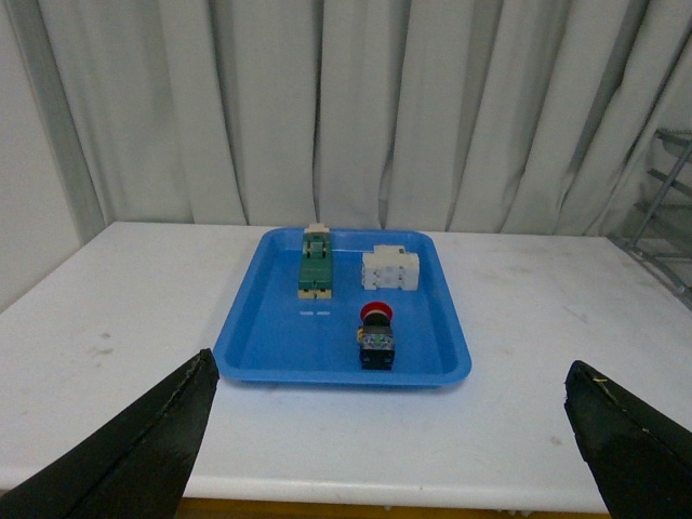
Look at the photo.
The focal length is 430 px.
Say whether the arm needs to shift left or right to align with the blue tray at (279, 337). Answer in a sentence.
For alignment with the blue tray at (279, 337), the direction of travel is left.
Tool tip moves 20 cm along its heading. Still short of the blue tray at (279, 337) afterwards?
Yes.
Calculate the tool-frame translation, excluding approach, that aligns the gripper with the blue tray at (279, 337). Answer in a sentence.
To center the blue tray at (279, 337) on the tool axis, the gripper moves 8.6 cm left and 25.8 cm down.
